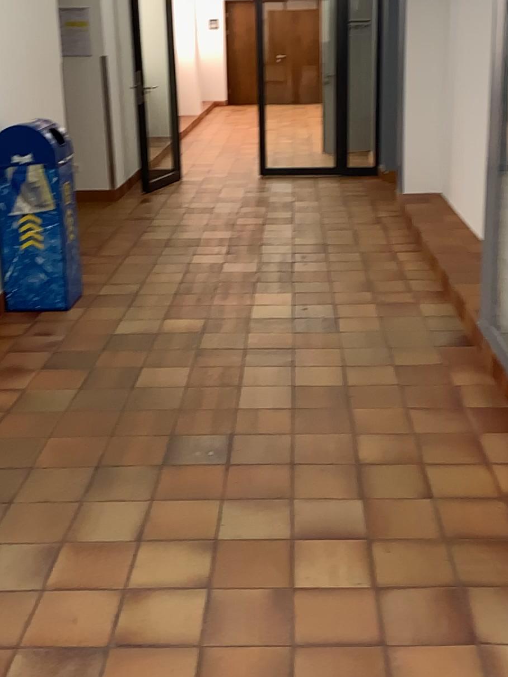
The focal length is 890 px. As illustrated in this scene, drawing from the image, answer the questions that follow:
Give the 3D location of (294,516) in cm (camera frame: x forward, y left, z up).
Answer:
(307, -14, -60)

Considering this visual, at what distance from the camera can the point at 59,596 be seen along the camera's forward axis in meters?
2.70

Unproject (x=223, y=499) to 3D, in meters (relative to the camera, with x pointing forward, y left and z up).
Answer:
(3.18, 0.10, -0.56)

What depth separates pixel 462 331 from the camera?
4.71m

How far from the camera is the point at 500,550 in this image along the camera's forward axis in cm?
285

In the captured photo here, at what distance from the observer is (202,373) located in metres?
4.23

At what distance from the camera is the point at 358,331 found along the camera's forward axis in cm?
472

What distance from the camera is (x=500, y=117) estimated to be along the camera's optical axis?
160 inches

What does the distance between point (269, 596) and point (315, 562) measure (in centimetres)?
22

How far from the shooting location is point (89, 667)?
2.41 m

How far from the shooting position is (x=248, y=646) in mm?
2464

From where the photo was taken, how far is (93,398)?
13.1ft

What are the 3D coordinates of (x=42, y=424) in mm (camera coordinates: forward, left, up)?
(3778, 872, -350)
